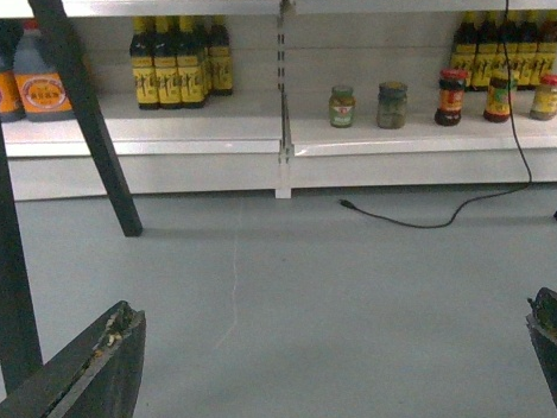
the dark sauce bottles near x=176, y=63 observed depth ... 4.2 feet.
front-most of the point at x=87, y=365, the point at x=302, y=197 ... The point at x=87, y=365.
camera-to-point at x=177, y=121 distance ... 4.2 feet.
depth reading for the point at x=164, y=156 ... 3.9 feet.
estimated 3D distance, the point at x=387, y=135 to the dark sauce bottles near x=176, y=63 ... 1.9 feet.
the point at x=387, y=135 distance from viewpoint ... 3.9 feet.
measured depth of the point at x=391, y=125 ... 4.0 feet.
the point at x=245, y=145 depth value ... 3.9 feet.
